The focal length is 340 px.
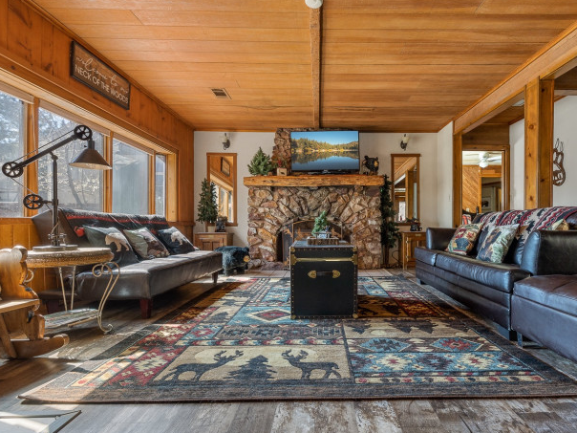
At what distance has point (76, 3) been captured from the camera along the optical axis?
8.60ft

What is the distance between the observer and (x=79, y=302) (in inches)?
114

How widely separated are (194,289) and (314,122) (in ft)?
10.3

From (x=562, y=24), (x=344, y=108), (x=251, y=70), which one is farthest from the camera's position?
(x=344, y=108)

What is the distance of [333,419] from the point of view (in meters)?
1.31

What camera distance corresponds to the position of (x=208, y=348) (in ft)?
6.85

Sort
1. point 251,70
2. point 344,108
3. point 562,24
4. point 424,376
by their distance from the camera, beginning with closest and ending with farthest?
point 424,376 → point 562,24 → point 251,70 → point 344,108

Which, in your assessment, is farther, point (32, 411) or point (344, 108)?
point (344, 108)

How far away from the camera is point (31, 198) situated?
2.79m

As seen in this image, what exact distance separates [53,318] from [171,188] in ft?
11.3

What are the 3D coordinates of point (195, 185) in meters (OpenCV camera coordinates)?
(-1.60, -0.55, 6.22)

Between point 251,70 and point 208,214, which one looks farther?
point 208,214

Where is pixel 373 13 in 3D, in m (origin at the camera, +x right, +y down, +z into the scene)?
(0.66, -1.56, 2.53)

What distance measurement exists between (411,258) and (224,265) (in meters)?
2.93

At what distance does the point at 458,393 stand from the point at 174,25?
10.4 ft

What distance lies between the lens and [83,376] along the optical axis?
1.78m

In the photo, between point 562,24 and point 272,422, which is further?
point 562,24

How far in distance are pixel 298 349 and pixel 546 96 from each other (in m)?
3.29

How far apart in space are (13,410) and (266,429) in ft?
3.34

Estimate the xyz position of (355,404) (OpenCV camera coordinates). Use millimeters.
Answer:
(280, 765, 1399)

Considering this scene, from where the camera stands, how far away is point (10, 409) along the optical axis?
1.51 meters

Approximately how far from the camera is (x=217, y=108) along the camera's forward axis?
197 inches

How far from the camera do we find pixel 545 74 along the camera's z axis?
2.94 metres
